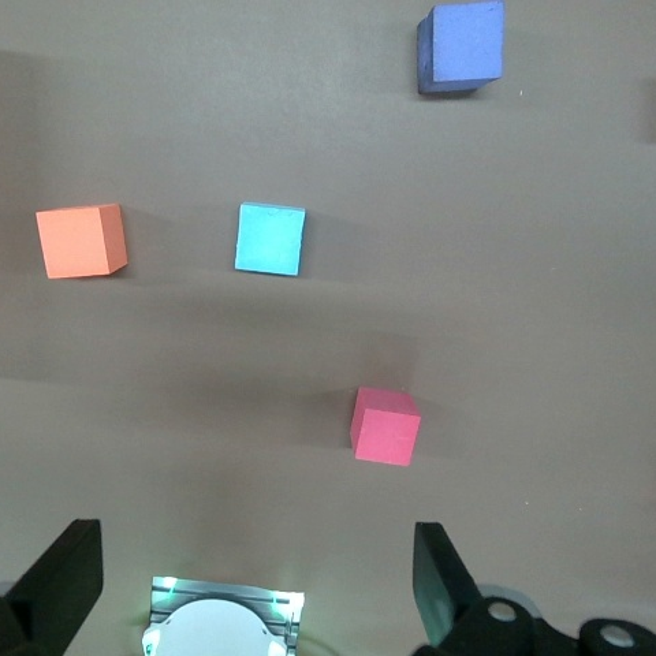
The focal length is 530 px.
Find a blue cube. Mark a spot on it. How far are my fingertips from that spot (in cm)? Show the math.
Where the fingertips would meet: pixel (260, 534), depth ≈ 16.4 cm
Blue cube: pixel (461, 34), depth ≈ 44.2 cm
Ahead = object depth - fingertip depth = 44.2 - 16.4 = 27.8 cm
Right of the fingertips ≈ 15.1 cm
Down from the fingertips ≈ -31.4 cm
Total distance = √(ahead² + right² + down²) = √(27.8² + 15.1² + (-31.4)²) = 44.6 cm
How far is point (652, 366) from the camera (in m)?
0.590
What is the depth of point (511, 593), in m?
0.684
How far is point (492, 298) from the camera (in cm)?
56.8
